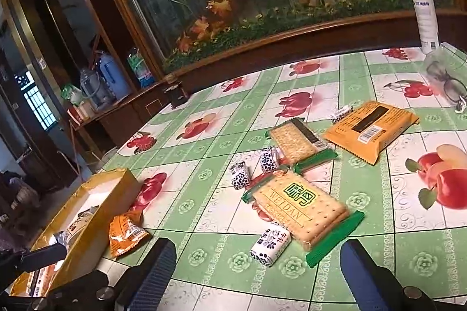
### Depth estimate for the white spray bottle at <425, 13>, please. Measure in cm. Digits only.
34.2

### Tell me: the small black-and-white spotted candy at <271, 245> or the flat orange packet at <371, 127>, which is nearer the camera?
small black-and-white spotted candy

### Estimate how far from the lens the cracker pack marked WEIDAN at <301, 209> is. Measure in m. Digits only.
0.211

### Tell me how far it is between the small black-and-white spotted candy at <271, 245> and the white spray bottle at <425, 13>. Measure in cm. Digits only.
51.6

